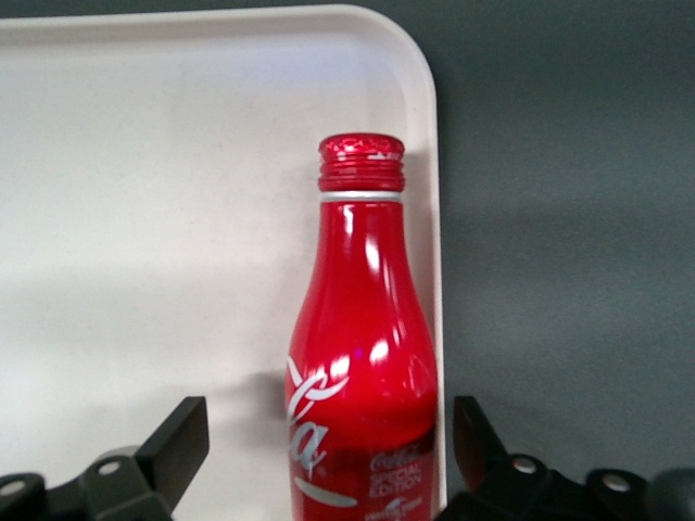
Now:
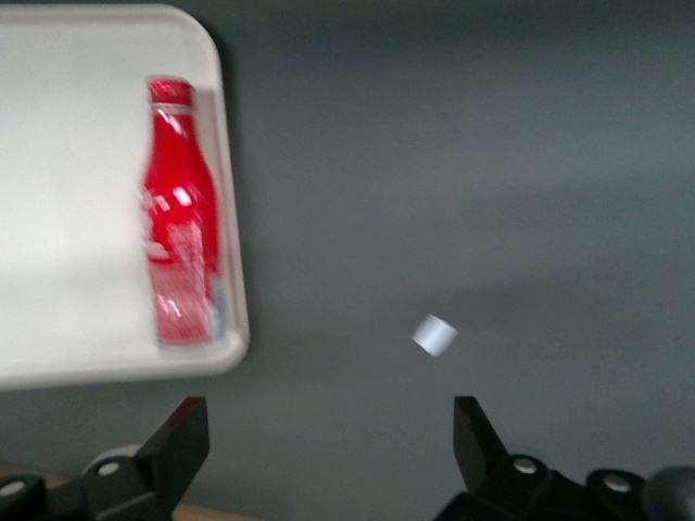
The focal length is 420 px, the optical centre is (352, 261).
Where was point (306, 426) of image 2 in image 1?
out of view
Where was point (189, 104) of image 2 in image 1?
[397, 181]
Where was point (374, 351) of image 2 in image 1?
out of view
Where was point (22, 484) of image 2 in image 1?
on the gripper
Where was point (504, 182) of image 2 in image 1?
out of view
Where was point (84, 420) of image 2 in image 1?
out of view
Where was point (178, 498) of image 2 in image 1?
on the gripper
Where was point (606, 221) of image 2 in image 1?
out of view
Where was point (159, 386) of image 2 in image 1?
out of view
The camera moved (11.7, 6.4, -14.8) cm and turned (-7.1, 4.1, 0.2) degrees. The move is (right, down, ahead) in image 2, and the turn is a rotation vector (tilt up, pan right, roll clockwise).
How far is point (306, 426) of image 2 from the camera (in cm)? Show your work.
Same point in image 1: out of view, so can't triangulate
Estimated depth ≈ 37.1 cm
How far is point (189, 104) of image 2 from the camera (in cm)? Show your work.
Same point in image 1: (397, 181)
Lens distortion: small
Corrected for the turn = (397, 181) rotated by (7.1, -4.1, -0.2) degrees = (367, 126)
Shift in x = 367 - 189 = 178 px
Pixels from centre = 367 - 352 = 15 px
Depth = (focal length · move right - pixels from centre · move ahead) / shift = (420 · 11.7 - 15 · (-14.8)) / 178 = (4914 - (-222)) / 178 = 5136 / 178 = 28.9 cm
